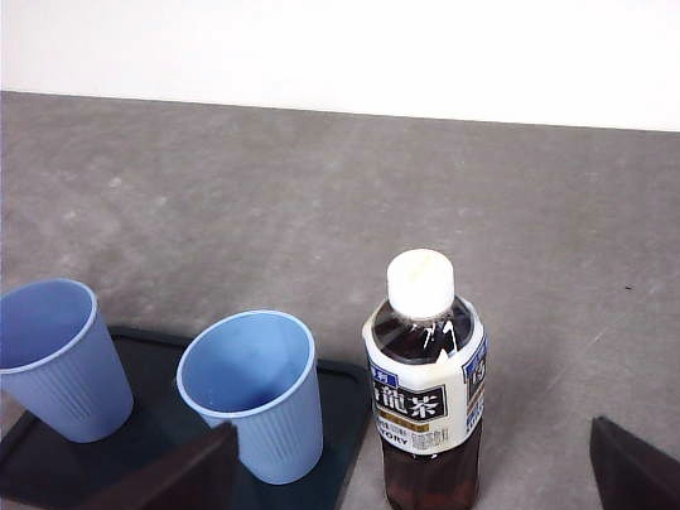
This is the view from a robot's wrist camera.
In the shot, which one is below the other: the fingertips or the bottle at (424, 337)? The fingertips.
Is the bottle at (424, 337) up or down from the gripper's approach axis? Down.
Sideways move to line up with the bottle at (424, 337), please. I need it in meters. Right by 0.004 metres.
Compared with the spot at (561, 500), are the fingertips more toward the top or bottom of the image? Top.
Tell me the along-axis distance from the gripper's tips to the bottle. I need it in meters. 0.134 metres.
